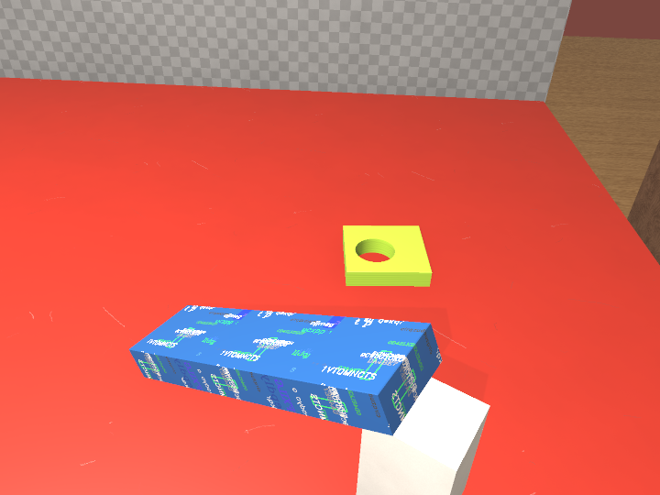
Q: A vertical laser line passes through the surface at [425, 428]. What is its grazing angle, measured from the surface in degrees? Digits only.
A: 90
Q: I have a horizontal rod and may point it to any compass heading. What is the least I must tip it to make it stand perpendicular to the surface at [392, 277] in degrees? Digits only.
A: 1
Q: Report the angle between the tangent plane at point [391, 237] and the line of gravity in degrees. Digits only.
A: 89
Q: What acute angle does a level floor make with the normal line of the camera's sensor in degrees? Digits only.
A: 36
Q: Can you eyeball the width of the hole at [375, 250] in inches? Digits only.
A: 1.6
